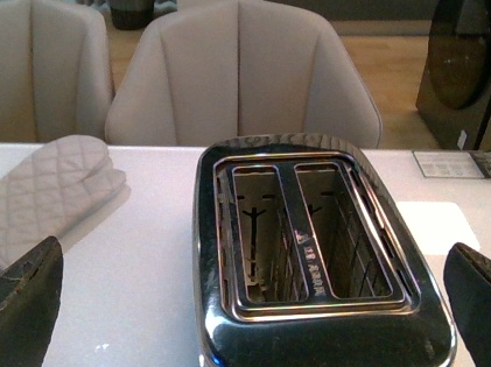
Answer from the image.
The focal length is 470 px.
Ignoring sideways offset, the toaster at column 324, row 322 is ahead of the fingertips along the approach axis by 0.109 metres.
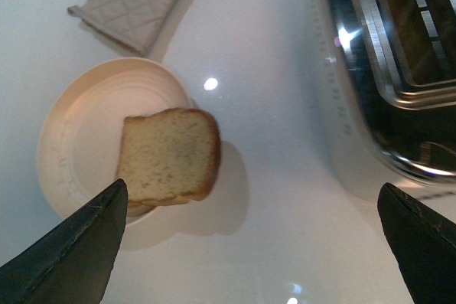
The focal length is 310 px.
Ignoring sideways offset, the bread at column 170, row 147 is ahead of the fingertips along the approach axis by 0.207 metres.
